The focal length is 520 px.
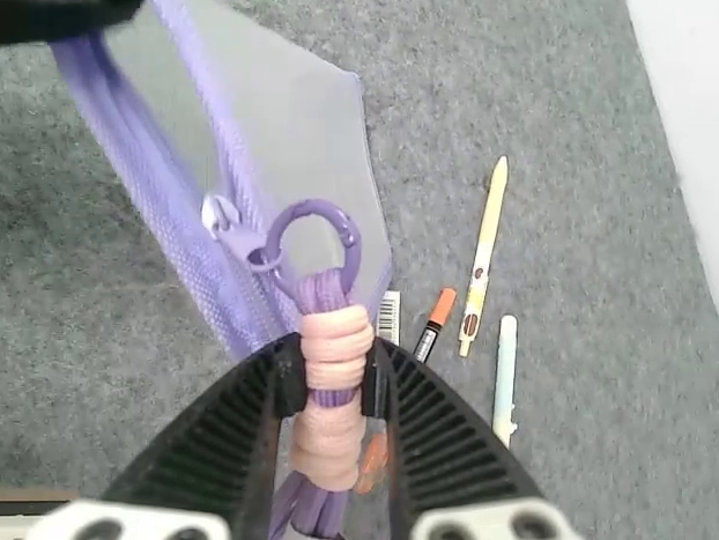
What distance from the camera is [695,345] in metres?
0.45

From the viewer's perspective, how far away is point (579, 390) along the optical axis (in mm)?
397

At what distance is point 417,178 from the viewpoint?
35.7 centimetres

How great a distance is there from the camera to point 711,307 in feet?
1.51

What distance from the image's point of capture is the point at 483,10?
0.39 meters

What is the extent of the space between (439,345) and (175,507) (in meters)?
0.29

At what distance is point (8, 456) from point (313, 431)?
21.8cm

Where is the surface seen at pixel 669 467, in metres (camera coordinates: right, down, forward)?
(0.257, 0.164, 0.428)

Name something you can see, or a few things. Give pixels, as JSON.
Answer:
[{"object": "zipper slider", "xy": [228, 220]}]

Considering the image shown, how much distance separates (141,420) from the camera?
0.923 feet

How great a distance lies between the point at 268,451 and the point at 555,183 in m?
0.36

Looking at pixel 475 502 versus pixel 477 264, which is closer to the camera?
pixel 475 502

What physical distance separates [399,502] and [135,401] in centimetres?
23.6

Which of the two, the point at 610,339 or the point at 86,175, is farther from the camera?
the point at 610,339

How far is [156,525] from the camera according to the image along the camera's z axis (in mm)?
72

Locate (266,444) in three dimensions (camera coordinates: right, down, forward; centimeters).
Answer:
(-1.7, 3.3, 9.9)

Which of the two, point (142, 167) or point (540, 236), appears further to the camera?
point (540, 236)

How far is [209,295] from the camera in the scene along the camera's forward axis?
149 millimetres
